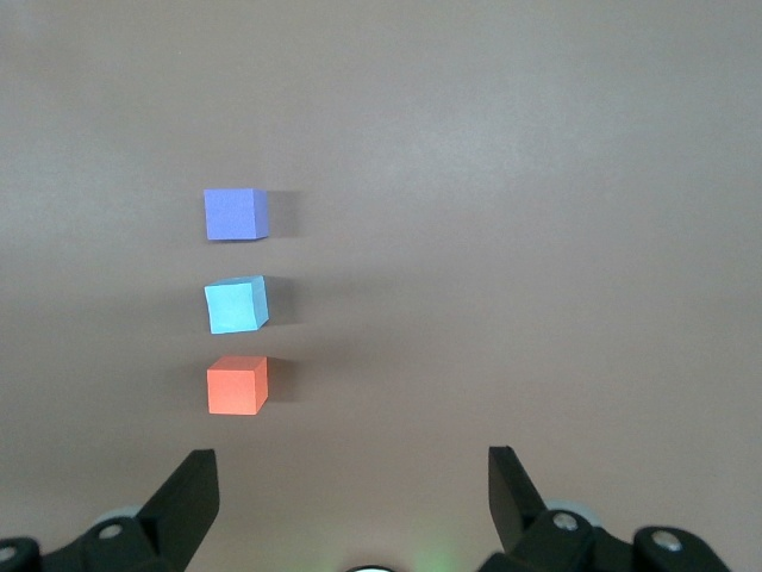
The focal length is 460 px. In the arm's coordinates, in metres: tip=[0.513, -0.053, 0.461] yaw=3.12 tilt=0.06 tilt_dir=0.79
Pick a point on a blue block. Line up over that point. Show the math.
Blue block: pixel (236, 300)
Where the gripper would land: (386, 276)
Gap right in the image ≈ -0.181 m
Gap up in the image ≈ -0.017 m
Image right, in the arm's axes = (cos(yaw), sin(yaw)) = (cos(3.12), sin(3.12)) = (-1.000, 0.022)
Image up, in the arm's axes = (-sin(yaw), cos(yaw)) = (-0.022, -1.000)
Move = gap right × image right + gap up × image up = -0.181 × (-1.000, 0.022) + (-0.017) × (-0.022, -1.000) = (0.181, 0.013) m
Goal = tip + move = (0.513, -0.053) + (0.181, 0.013) = (0.694, -0.040) m
Distance to move = √(0.181² + 0.013²) = 0.181 m
Lined up before the move (within 0.02 m)? 0.181 ≥ 0.02, so no
